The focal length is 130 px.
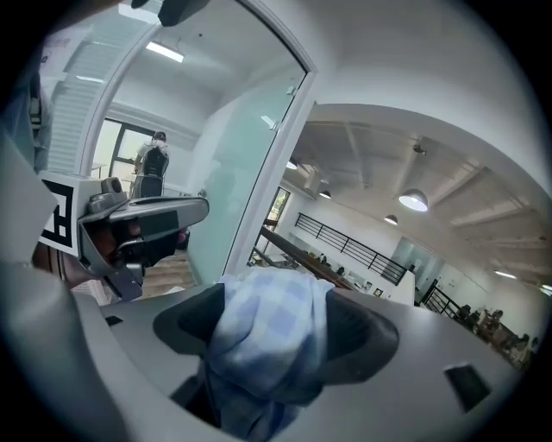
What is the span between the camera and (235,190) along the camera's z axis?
96.7cm

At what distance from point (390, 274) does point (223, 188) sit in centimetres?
603.9

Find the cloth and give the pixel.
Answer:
(266, 336)

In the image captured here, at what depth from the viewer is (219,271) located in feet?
3.523

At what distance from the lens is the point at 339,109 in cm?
67.7

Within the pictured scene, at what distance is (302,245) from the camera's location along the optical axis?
5.975m

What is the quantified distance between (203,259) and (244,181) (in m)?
0.967

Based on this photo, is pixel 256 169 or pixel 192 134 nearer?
pixel 256 169

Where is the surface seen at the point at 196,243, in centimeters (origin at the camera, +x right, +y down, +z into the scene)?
(-96.9, 25.1, 143.9)

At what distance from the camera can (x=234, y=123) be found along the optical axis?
111.4 centimetres

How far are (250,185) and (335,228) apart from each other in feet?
17.015

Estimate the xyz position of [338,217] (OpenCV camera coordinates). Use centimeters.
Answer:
(265.7, -22.3, 520.6)

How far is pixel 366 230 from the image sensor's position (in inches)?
177.95

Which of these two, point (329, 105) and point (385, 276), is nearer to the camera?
point (329, 105)

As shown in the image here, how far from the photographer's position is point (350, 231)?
16.062 feet

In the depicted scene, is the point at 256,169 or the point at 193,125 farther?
the point at 193,125

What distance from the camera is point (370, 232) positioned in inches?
174.76

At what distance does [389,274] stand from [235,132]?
245.06 inches
